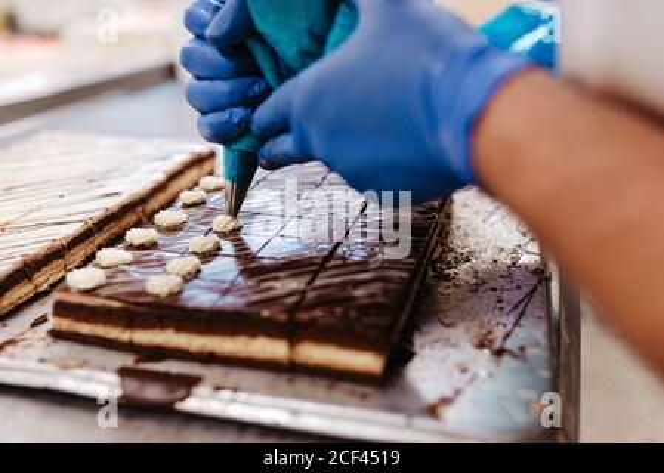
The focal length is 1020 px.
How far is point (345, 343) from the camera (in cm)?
73.7
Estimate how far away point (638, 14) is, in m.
0.699
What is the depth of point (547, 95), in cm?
61.9
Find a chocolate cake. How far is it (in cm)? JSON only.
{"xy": [266, 283], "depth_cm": 79.3}
